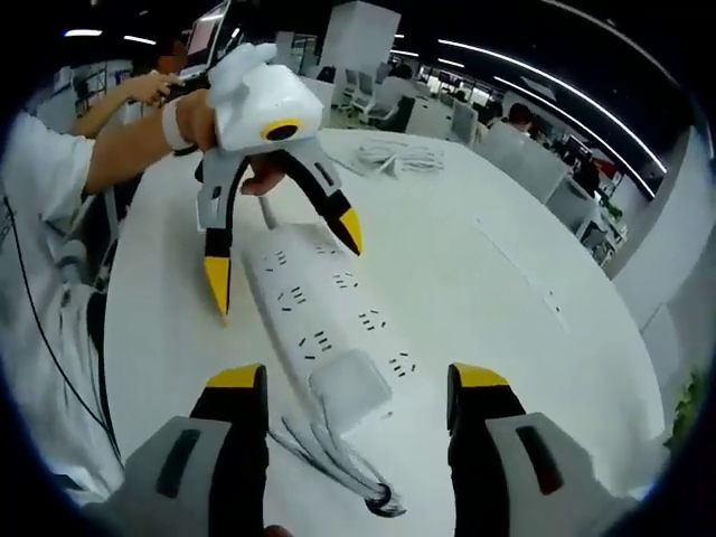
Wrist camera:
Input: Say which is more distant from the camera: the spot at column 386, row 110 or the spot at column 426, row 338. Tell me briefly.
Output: the spot at column 386, row 110
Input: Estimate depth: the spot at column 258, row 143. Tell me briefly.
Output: 13.8 cm, roughly.
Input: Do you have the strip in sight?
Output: Yep.
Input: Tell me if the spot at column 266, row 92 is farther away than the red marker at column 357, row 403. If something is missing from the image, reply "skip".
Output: skip
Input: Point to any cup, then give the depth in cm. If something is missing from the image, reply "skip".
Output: skip
